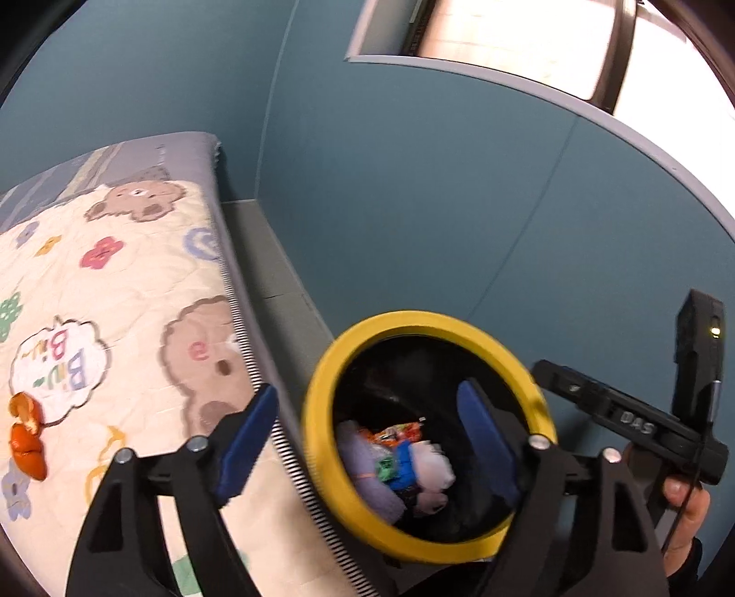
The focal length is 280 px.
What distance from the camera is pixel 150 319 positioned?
244mm

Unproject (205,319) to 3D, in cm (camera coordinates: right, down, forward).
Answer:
(-17.7, 0.8, 27.2)

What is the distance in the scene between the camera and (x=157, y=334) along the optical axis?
236mm

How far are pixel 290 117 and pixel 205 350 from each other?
1.126m

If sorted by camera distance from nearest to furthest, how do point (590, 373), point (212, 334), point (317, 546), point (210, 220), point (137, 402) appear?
1. point (317, 546)
2. point (137, 402)
3. point (212, 334)
4. point (590, 373)
5. point (210, 220)

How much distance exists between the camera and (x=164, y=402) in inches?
7.63

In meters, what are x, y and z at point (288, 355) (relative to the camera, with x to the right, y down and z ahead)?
(-0.258, 0.140, 0.888)

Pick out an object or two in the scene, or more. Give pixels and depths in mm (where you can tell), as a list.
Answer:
- yellow-rimmed bin [321, 441]: 195 mm
- bear-patterned quilt [115, 294]
- window [528, 41]

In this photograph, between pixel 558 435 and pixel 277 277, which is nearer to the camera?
pixel 558 435

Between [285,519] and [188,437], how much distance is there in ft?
0.334

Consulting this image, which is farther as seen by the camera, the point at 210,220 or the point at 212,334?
the point at 210,220

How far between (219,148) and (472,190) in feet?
4.719

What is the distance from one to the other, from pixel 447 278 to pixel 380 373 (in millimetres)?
248

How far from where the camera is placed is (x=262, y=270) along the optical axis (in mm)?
1132

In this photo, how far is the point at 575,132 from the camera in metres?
0.238

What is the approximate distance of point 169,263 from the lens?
1.010ft

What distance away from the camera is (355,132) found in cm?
62.6

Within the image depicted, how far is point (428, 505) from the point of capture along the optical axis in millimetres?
332
